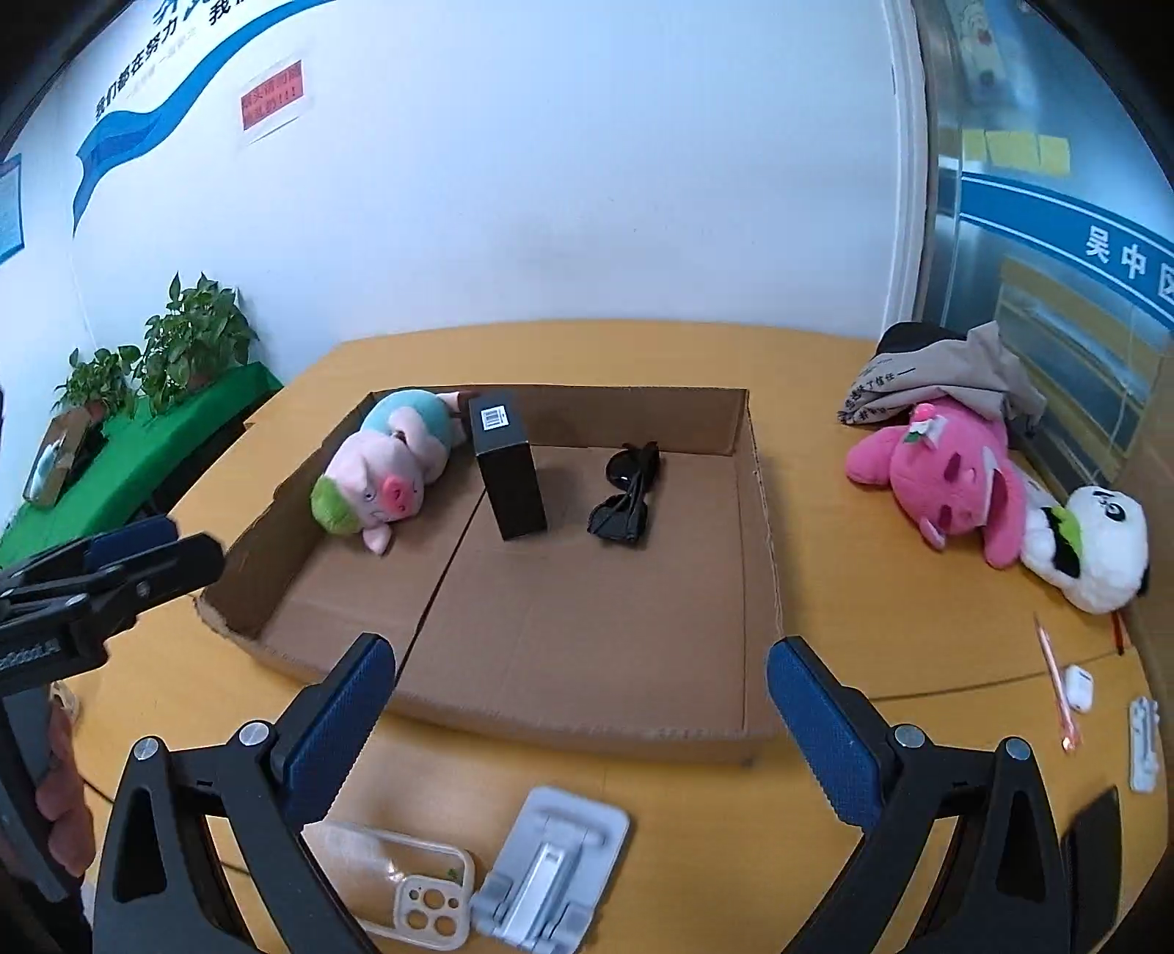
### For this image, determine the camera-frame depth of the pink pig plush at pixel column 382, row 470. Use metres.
Roughly 0.378 m

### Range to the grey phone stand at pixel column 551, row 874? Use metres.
Roughly 0.185 m

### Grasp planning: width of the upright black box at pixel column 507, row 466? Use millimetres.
Roughly 43 mm

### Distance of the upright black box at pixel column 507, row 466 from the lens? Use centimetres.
Roughly 35.6 cm

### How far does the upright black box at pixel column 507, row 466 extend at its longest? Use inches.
Roughly 5.5 in

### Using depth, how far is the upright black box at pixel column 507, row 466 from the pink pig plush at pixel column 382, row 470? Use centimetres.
Roughly 12.2 cm

